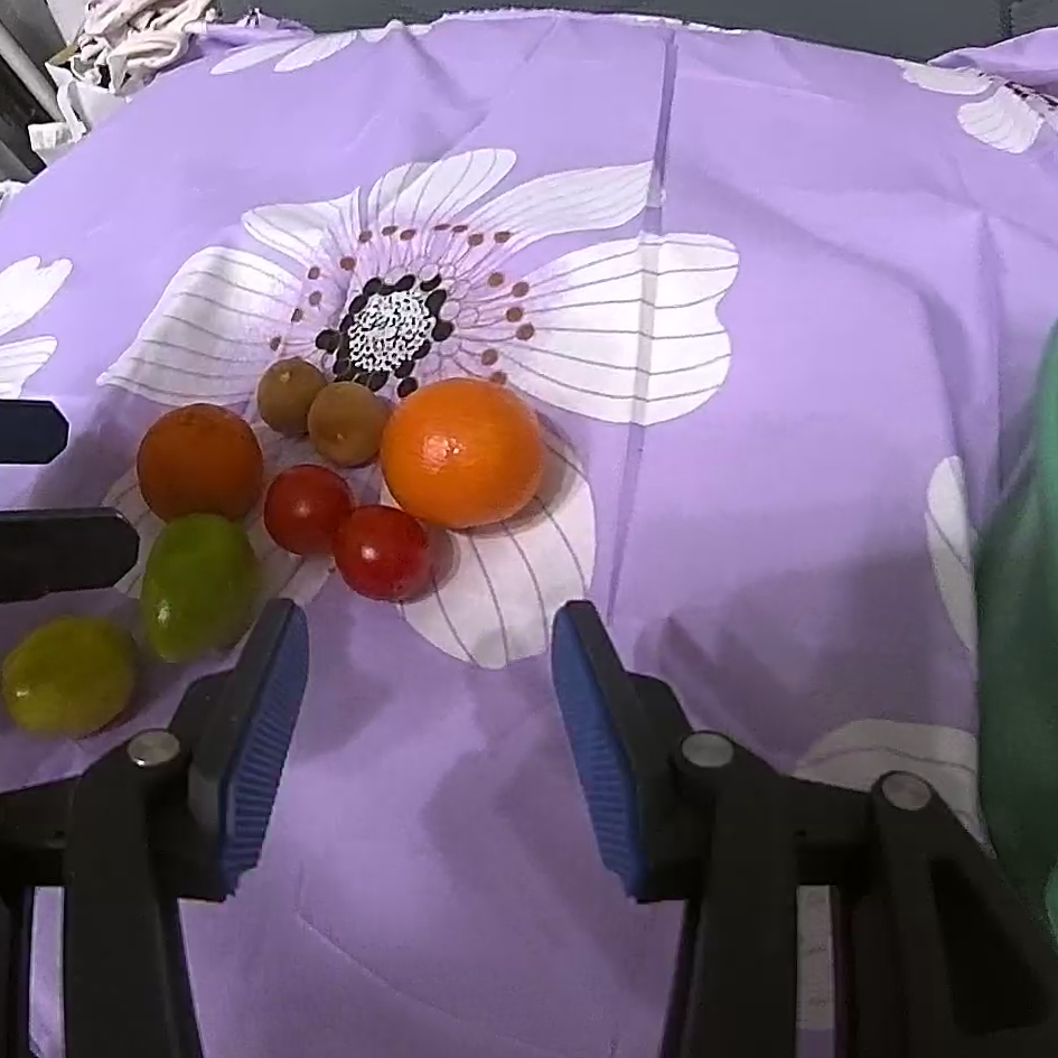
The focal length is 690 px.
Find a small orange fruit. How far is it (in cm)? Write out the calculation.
Position in the image: (460, 448)
Endpoints: (381, 453), (544, 453)
Size in pixels = 544 - 381 = 163 px
Actual size ≈ 4.5 cm
Distance = focal length × actual size / size in pixels = 690 × 4.5 / 163 = 19.0 cm
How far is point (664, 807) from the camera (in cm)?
6.9
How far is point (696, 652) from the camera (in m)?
0.15
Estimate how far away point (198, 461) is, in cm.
20.5
